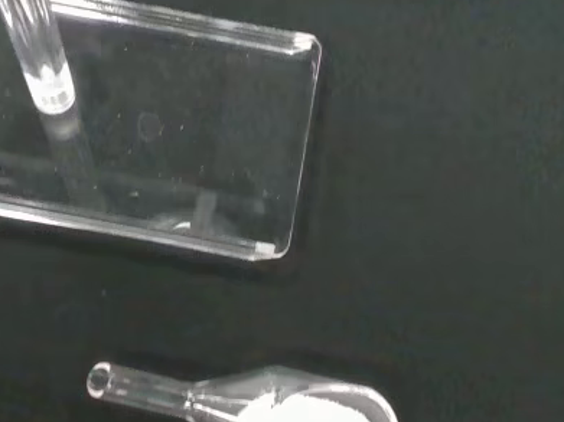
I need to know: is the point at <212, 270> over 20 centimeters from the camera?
yes
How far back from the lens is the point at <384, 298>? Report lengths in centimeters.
33 centimeters
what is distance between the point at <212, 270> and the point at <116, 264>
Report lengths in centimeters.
4 centimeters
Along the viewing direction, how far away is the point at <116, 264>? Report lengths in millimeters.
323 millimeters
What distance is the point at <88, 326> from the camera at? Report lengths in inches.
12 inches
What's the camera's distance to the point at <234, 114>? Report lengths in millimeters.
347 millimeters
